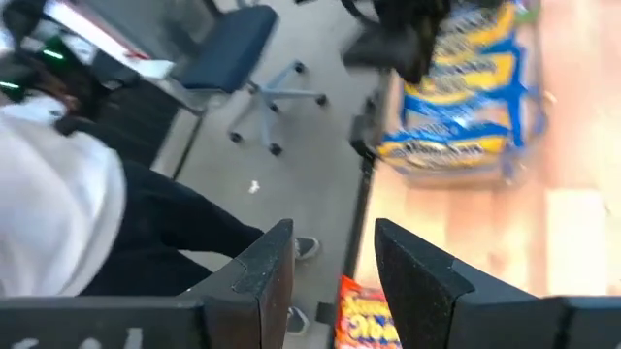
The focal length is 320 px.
Of the spot at pixel (x=443, y=174) and the spot at pixel (x=140, y=133), is the latter farther from the camera?
yep
Taking depth into account, what's the distance between the spot at pixel (x=273, y=306) and the spot at pixel (x=540, y=147)? Roughly is fine. Reply in plain English.
approx 0.41m
Determine whether the spot at pixel (x=372, y=221) is positioned farther from the camera than the spot at pixel (x=273, y=306).
yep
depth check: the spot at pixel (x=525, y=137) beyond the spot at pixel (x=271, y=180)?
nope
